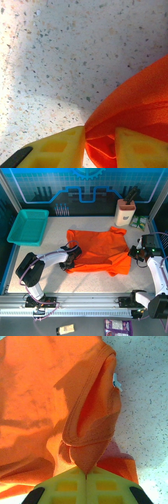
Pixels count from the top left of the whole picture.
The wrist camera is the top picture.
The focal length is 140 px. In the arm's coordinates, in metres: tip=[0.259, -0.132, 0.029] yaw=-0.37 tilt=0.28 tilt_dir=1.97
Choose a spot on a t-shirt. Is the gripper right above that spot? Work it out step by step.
T-shirt: pixel (160, 98)
Going straight down, the gripper lands at: (99, 133)
Offset right in the image ≈ 0.036 m
Offset up in the image ≈ 0.029 m
Image right, in the arm's axes = (cos(yaw), sin(yaw)) = (cos(-0.37), sin(-0.37)) = (0.932, -0.362)
Image up, in the arm's axes = (-sin(yaw), cos(yaw)) = (0.362, 0.932)
Move = offset right × image right + offset up × image up = 0.036 × (0.932, -0.362) + 0.029 × (0.362, 0.932) = (0.044, 0.014) m
Target = tip + move = (0.259, -0.132) + (0.044, 0.014) = (0.303, -0.118) m
Distance to move = √(0.044² + 0.014²) = 0.046 m
Lined up (within 0.02 m)? 0.046 ≥ 0.02, so no
